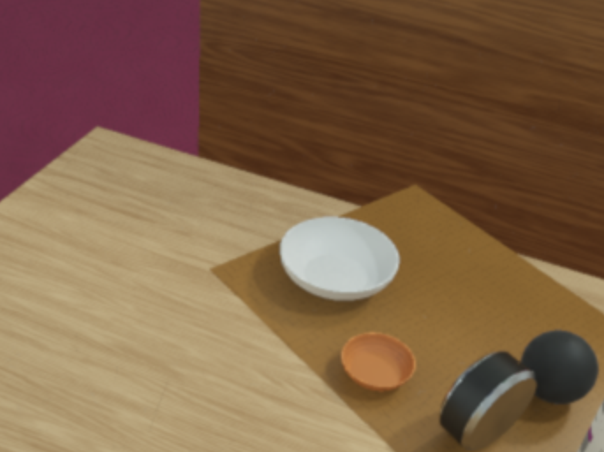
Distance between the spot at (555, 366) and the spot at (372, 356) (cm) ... 16
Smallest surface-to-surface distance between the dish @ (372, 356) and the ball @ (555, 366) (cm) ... 9
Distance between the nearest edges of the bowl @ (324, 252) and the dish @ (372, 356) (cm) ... 4
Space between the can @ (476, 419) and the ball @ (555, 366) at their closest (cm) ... 2
